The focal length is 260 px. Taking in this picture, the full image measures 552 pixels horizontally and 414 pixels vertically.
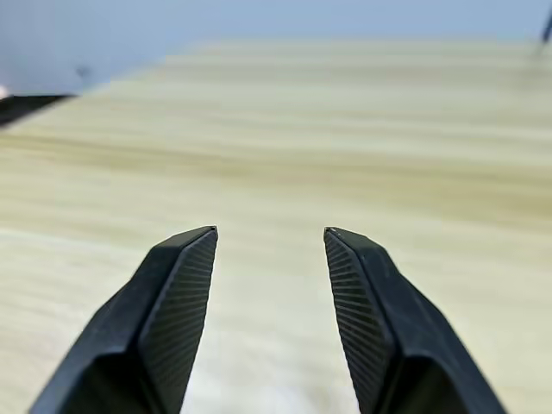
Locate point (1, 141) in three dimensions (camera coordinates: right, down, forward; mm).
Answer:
(-322, -93, 296)

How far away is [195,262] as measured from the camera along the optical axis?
0.077 m

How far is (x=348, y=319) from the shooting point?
0.242 feet

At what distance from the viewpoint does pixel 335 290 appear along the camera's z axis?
9.0cm

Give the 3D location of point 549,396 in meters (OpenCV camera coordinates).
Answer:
(0.103, 0.067, 0.096)

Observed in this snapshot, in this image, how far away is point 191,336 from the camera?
0.074 meters

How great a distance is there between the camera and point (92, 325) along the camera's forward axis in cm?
5.5

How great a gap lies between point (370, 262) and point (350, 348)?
27mm

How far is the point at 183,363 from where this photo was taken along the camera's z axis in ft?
0.226

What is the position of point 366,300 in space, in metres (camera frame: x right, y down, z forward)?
(0.021, 0.018, 0.061)

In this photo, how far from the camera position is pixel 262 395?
102 millimetres

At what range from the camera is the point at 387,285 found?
0.202ft

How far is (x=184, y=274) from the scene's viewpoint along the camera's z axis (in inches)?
2.70
